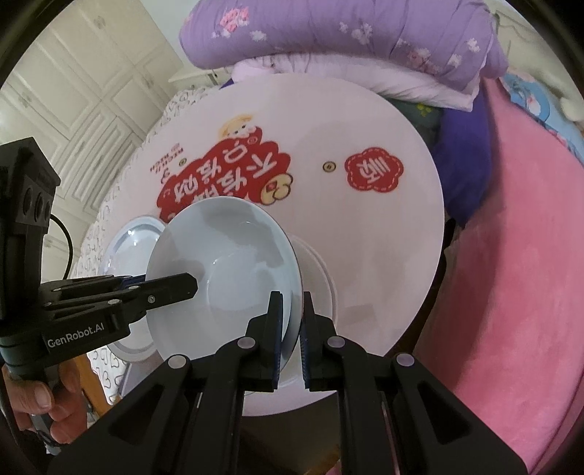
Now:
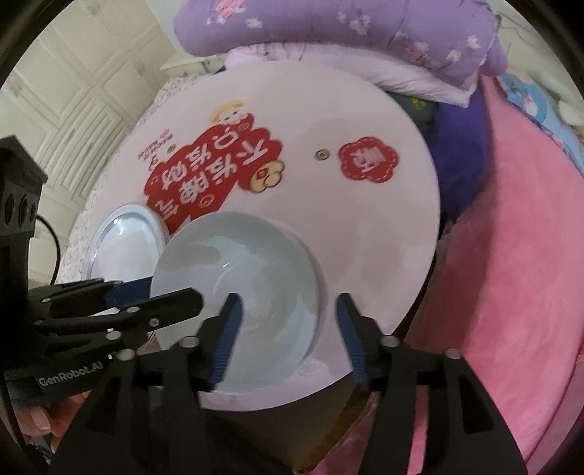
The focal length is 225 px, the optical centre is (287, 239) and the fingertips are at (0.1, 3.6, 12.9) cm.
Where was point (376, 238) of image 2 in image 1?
[382, 248]
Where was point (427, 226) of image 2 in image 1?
[432, 234]
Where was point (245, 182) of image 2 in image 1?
[255, 195]
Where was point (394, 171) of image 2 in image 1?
[399, 181]
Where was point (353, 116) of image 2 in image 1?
[358, 127]
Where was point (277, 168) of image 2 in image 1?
[286, 181]
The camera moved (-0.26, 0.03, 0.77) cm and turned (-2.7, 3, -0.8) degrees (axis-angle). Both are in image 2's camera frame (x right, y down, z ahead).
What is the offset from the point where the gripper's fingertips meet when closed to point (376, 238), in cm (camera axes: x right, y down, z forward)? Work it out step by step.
Match in image 1: (382, 248)
Lens distortion: small
Without the rotation = (382, 248) rotated by (2.7, -3, 0.8) degrees = (368, 239)
Disparity in x = 368 − 376 = -8 px, too small to triangulate
Estimated depth ≈ 20.3 cm
Right of the camera ≈ 8.5 cm
Down from the camera ≈ -0.1 cm
Offset = (right, down, depth) − fingertips = (8.5, -0.1, 20.3) − (0.1, 3.6, 12.9) = (8.4, -3.7, 7.4) cm
Would the fingertips close on that exact spot? no
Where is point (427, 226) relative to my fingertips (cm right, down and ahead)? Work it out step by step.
Match in image 1: (432, 234)
Lens distortion: too large to triangulate
Estimated depth ≈ 19.3 cm
Right of the camera ≈ 14.0 cm
Down from the camera ≈ -1.3 cm
Offset = (right, down, depth) − fingertips = (14.0, -1.3, 19.3) − (0.1, 3.6, 12.9) = (13.9, -4.9, 6.4) cm
Would the fingertips close on that exact spot? no
